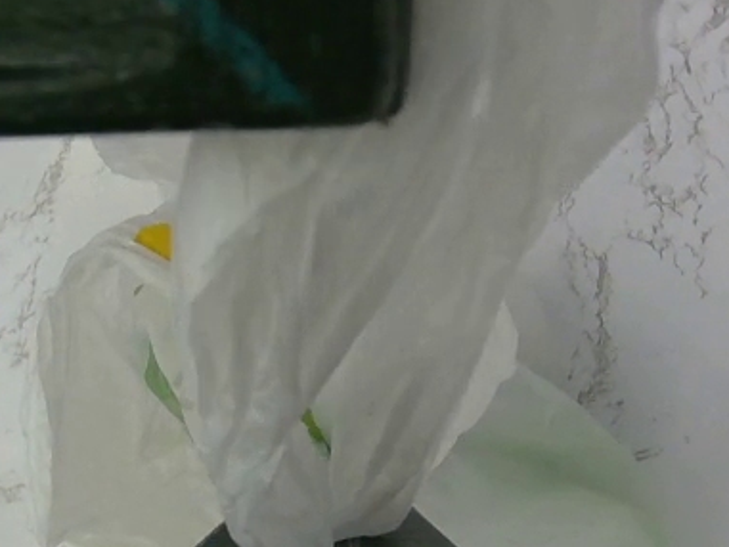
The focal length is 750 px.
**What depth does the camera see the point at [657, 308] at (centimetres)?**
39.9 centimetres

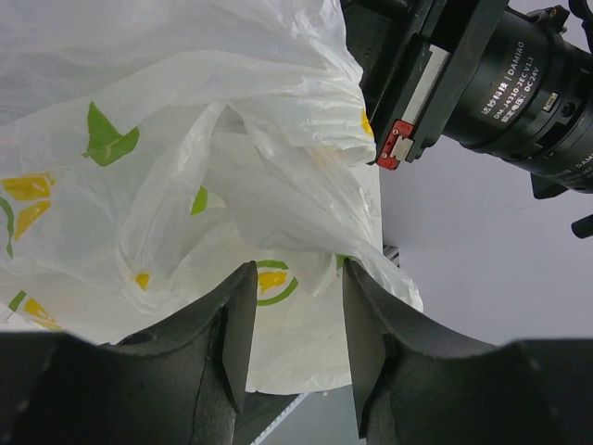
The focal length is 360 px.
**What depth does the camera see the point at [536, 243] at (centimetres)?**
64.3 centimetres

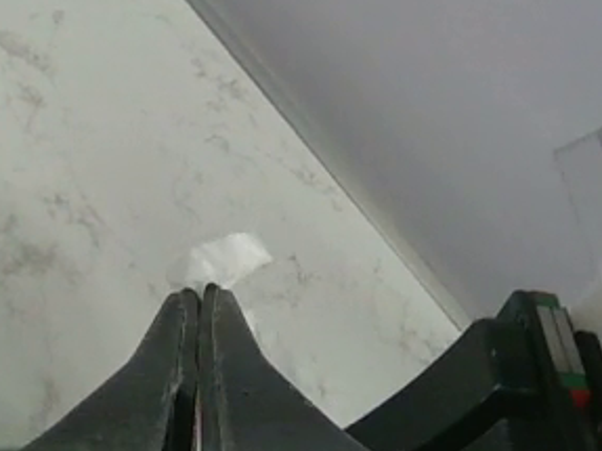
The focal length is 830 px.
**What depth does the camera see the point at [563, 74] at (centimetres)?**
60.7 centimetres

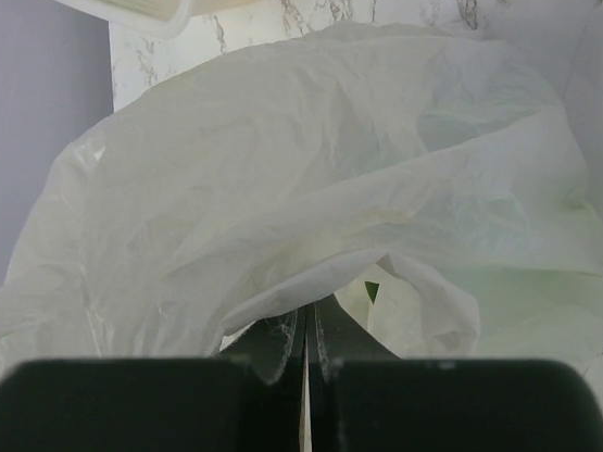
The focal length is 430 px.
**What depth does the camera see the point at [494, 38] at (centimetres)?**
26.5 centimetres

